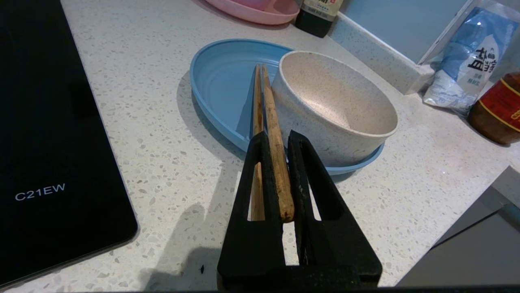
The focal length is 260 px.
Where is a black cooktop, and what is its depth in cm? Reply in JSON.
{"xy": [67, 218], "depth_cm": 13.5}
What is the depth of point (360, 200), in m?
0.226
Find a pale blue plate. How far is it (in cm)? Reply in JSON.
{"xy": [224, 62], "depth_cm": 29.0}
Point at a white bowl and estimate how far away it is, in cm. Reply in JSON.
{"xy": [334, 107], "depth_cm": 29.9}
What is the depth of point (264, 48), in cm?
32.3
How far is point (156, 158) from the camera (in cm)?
18.8
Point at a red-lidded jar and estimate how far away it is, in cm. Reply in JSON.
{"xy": [493, 118], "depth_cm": 39.3}
